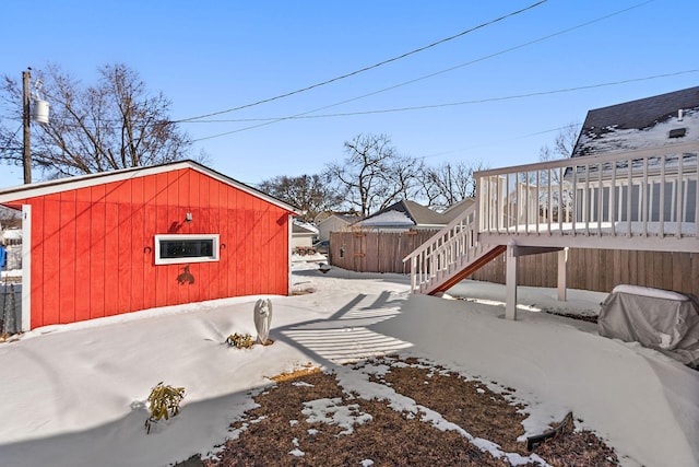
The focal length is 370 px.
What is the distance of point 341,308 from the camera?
706 centimetres

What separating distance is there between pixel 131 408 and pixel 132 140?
1917 centimetres

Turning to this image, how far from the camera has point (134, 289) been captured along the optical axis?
21.5ft

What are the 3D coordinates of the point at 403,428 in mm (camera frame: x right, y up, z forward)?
(443, -1592, 3033)

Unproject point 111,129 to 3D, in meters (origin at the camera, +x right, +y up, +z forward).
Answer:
(-11.85, 5.17, 18.47)

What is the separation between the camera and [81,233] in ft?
19.6

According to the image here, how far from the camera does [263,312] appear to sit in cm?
503

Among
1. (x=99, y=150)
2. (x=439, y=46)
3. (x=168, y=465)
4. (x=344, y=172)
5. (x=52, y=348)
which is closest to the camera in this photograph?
(x=168, y=465)

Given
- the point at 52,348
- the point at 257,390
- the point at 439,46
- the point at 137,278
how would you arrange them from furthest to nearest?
1. the point at 439,46
2. the point at 137,278
3. the point at 52,348
4. the point at 257,390

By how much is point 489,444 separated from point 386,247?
11.4 m

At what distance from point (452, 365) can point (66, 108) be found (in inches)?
815

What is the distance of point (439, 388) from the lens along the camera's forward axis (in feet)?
12.7

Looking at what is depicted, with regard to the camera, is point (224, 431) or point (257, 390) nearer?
point (224, 431)

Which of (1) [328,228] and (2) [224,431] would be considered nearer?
(2) [224,431]

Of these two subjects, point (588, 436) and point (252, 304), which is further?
point (252, 304)

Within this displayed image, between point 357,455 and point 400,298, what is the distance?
5.28 m

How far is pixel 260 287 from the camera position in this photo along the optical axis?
27.1 ft

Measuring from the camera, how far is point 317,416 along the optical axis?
3.25m

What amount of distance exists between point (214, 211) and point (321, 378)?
4.69 m

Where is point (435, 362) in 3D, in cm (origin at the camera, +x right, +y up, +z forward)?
(109, -164, 471)

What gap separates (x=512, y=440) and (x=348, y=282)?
833 centimetres

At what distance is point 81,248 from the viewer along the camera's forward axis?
5.98m

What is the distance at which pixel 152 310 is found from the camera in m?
6.65
